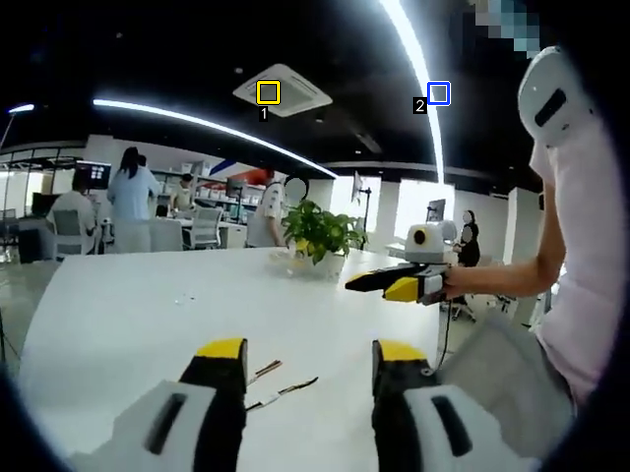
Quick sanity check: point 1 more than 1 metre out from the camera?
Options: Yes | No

Yes

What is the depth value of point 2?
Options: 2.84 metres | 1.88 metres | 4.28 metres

1.88 metres

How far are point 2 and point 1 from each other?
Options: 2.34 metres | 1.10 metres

2.34 metres

